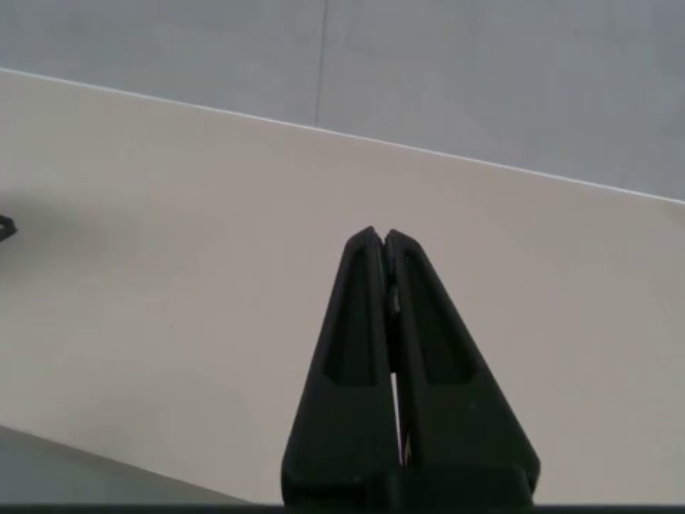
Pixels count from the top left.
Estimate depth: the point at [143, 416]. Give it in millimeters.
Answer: approximately 289 mm
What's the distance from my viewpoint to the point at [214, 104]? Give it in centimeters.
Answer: approximately 77.3 cm
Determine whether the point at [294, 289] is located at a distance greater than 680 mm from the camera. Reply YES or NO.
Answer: NO
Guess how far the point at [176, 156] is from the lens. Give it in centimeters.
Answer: approximately 53.8 cm
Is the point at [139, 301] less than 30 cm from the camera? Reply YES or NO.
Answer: NO
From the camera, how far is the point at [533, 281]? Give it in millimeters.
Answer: approximately 416 mm
